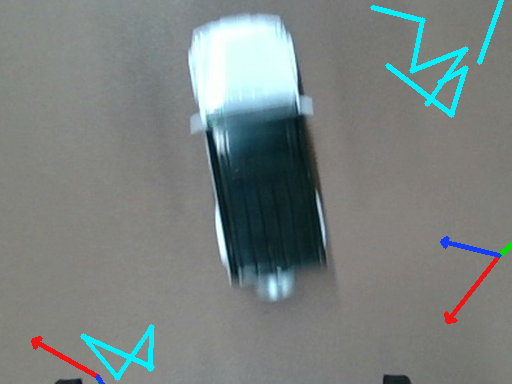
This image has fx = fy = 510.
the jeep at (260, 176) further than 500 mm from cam no
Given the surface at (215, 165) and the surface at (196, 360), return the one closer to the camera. the surface at (215, 165)
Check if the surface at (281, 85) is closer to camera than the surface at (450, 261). yes
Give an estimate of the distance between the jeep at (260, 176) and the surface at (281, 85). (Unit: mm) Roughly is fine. around 42 mm
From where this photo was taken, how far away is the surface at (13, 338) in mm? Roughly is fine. around 267 mm
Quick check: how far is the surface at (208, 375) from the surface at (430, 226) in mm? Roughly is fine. around 143 mm
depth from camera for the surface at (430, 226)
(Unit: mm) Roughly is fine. around 267 mm
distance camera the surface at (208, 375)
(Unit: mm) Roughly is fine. around 268 mm
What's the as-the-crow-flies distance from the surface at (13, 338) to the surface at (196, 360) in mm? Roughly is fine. around 98 mm
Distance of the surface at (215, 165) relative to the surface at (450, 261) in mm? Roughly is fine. around 138 mm
